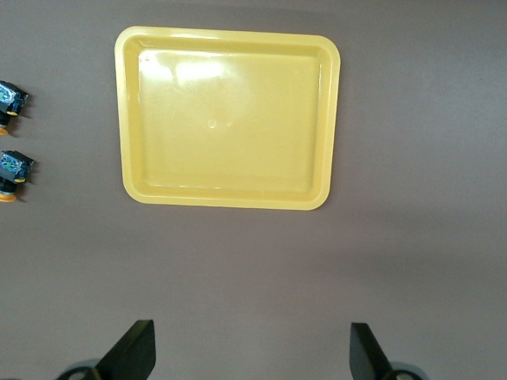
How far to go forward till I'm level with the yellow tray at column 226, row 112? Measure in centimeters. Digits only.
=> 39.6
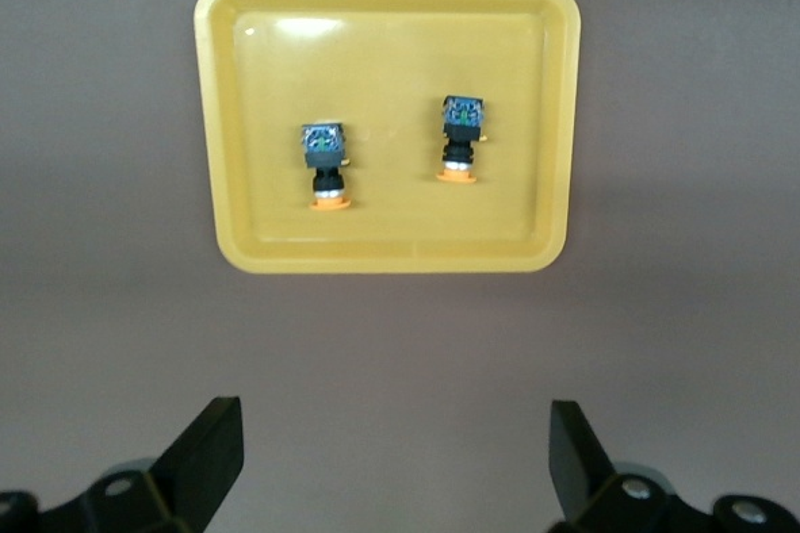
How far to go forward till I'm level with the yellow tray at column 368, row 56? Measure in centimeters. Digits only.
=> 34.4
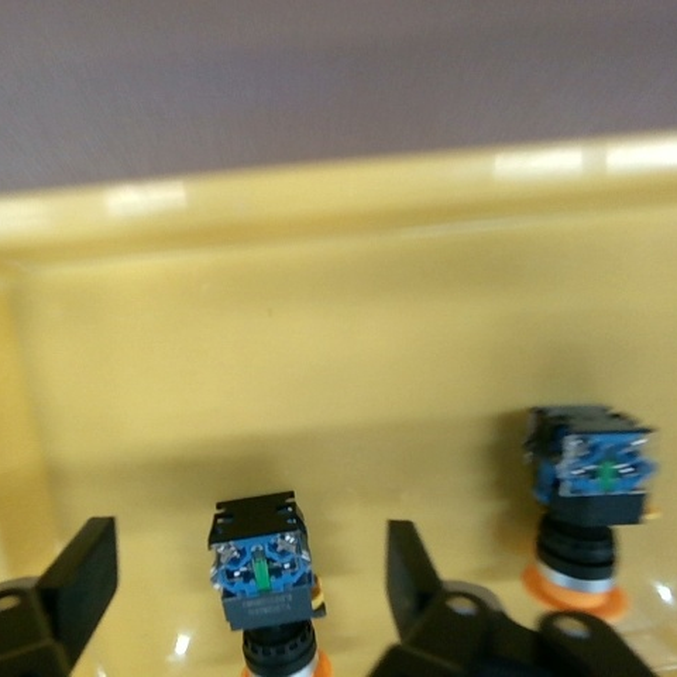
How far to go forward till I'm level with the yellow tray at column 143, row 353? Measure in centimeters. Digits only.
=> 5.0
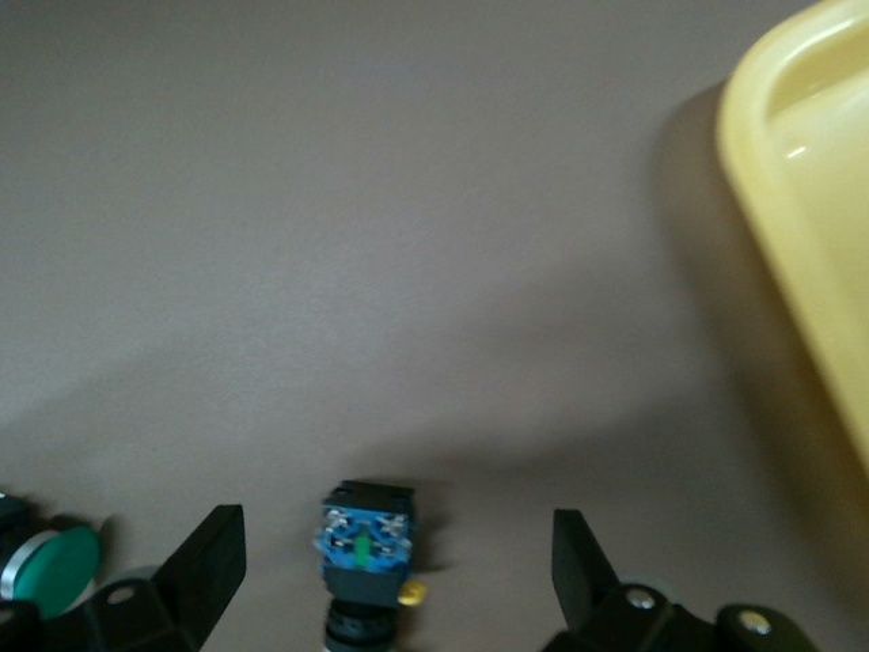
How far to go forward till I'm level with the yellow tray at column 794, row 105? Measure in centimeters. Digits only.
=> 5.4
